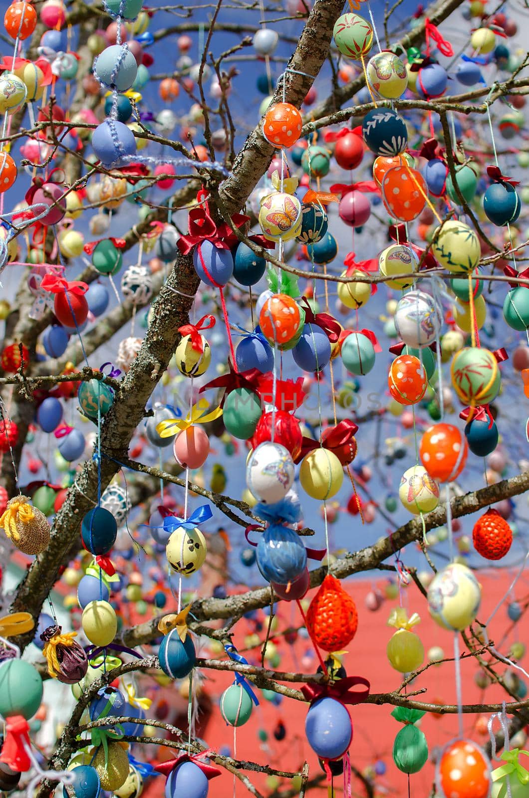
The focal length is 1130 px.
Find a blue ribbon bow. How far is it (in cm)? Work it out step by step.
Position in the image: (237, 674)
Edges: (228, 643), (256, 705)
Size in the image = √((256 - 228)² + (705 - 643)²) = 68 px
Real size ≈ 8.2 cm
Distance from the camera = focal length × real size / size in the image = 1130 × 8.2 / 68 = 136.3 cm
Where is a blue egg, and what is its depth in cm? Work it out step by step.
Position in the image: (280, 554)
Edges: (276, 524), (285, 584)
Size in the image = √((285 - 276)² + (584 - 524)²) = 61 px
Real size ≈ 5.5 cm
Distance from the camera = focal length × real size / size in the image = 1130 × 5.5 / 61 = 101.9 cm
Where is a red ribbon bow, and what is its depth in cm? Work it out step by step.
Position in the image: (340, 690)
Edges: (302, 692), (369, 688)
Size in the image = √((369 - 302)² + (692 - 688)²) = 67 px
Real size ≈ 6.4 cm
Distance from the camera = focal length × real size / size in the image = 1130 × 6.4 / 67 = 107.9 cm
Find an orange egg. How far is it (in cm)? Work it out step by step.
Position in the image: (403, 192)
Edges: (399, 166), (408, 221)
Size in the image = √((408 - 399)² + (221 - 166)²) = 56 px
Real size ≈ 5.6 cm
Distance from the camera = focal length × real size / size in the image = 1130 × 5.6 / 56 = 113.0 cm
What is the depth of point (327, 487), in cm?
111.1
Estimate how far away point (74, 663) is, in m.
1.258
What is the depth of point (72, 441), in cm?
169.5
